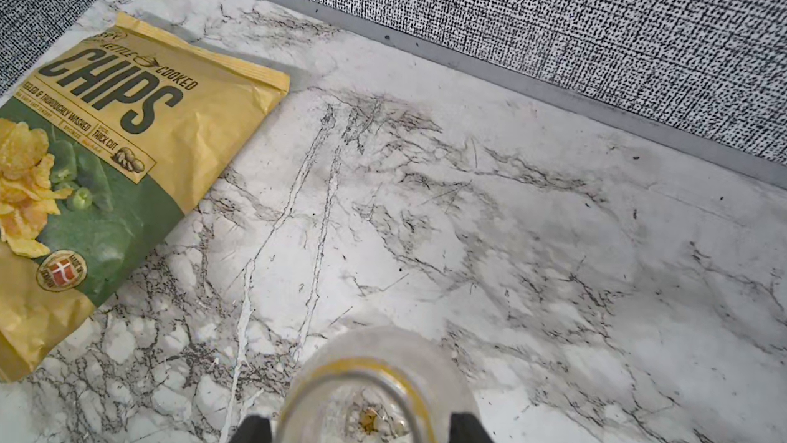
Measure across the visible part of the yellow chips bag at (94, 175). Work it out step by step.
True size ≈ 15.3 cm
Opposite edges: (15, 92), (158, 243)
Size in the image = √((158 − 15)² + (243 − 92)²) = 208 px
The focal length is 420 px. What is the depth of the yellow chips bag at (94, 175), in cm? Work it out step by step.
Depth = focal length × true size / size in the image = 420 × 15.3 / 208 = 30.9 cm
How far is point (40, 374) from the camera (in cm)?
32.0
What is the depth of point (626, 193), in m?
0.328
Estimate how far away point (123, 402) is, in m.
0.305
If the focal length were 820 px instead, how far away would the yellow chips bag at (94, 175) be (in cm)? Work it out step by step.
Depth = focal length × true size / size in the image = 820 × 15.3 / 208 = 60.3 cm
